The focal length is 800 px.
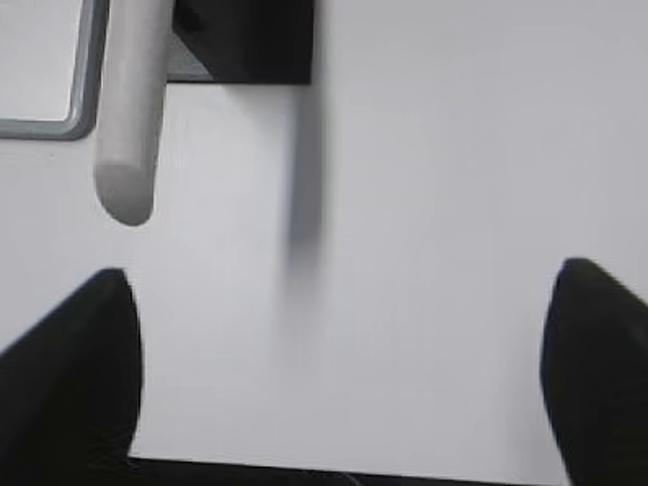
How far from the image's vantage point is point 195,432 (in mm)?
406

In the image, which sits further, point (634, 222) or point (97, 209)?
point (97, 209)

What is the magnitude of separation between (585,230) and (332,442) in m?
0.160

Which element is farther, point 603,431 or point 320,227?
point 320,227

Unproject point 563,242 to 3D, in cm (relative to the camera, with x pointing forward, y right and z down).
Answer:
(39.0, 11.7, 0.0)

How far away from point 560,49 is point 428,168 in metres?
0.091

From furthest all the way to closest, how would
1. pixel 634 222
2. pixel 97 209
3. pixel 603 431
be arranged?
pixel 97 209 > pixel 634 222 > pixel 603 431

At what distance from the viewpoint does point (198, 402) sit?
407mm

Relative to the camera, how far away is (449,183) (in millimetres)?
399

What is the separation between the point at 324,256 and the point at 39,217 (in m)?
0.149

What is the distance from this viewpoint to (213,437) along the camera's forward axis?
405 millimetres

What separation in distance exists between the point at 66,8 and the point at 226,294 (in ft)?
0.574

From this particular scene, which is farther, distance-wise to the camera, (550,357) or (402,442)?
(402,442)

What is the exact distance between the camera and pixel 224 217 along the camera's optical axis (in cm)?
41.1

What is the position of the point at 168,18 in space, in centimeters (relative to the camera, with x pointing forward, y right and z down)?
(27.7, -5.5, -7.9)

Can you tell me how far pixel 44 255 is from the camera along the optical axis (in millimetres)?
421

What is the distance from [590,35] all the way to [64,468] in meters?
0.365

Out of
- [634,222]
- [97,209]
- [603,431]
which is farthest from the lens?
[97,209]

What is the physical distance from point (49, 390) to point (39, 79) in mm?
366

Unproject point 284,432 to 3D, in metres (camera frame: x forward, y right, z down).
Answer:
(0.401, -0.019, 0.091)

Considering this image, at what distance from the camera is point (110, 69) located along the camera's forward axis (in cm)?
26.7

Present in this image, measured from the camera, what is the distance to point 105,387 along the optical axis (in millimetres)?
108

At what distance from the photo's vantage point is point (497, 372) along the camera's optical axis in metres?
0.390
